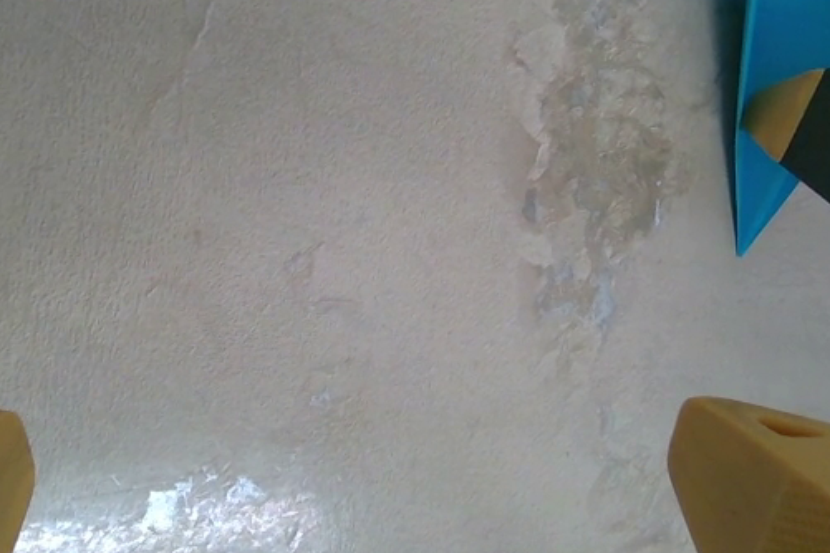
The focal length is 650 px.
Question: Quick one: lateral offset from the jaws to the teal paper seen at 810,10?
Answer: right: 7.4 inches

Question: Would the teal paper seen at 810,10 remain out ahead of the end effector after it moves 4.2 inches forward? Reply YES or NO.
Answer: YES

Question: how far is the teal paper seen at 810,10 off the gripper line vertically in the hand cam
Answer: up: 1.0 inches

